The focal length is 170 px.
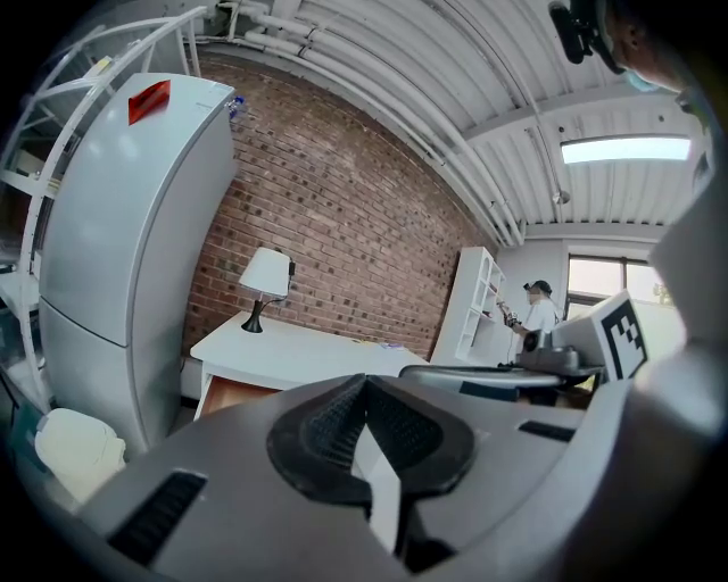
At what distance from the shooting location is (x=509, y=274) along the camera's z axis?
7.782ft

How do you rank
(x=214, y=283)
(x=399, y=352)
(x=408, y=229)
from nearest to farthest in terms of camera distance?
1. (x=214, y=283)
2. (x=399, y=352)
3. (x=408, y=229)

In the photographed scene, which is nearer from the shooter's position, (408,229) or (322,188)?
(322,188)

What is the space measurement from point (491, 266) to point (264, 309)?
2.264 m

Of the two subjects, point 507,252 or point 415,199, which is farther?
point 507,252

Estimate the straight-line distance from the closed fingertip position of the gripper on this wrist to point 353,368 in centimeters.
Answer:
67.3

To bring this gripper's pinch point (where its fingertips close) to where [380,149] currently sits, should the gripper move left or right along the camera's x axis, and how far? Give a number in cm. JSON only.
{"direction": "right", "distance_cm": 13.9}

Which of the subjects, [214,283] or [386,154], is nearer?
[214,283]

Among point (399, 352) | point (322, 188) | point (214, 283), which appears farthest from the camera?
point (399, 352)

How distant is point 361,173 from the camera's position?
118.8 cm

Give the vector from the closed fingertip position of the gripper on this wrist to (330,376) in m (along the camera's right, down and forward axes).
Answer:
(-0.128, 0.260, 0.468)

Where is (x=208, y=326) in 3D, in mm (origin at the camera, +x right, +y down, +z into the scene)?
(-925, 218, 813)

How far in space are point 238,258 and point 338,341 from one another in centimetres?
78.5

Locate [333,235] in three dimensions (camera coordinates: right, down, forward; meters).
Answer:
(-0.205, -0.378, 1.146)

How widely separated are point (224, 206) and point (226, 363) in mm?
910

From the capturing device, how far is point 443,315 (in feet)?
6.141

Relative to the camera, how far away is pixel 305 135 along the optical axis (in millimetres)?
943

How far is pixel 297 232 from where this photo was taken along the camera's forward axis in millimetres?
1026

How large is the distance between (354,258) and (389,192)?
66.6cm

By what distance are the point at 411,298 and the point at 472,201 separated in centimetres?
151.3

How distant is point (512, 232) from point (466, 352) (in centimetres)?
200.7

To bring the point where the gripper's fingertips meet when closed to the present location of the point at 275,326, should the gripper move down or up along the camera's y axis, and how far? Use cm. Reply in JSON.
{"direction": "down", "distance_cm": 14.9}

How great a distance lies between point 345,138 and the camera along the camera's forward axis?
3.551 ft

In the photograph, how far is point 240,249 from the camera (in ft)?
2.862

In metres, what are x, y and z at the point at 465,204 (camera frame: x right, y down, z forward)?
(1.343, -1.140, 1.928)

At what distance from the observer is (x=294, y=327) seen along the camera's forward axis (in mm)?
981

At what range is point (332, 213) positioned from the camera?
1.123 m
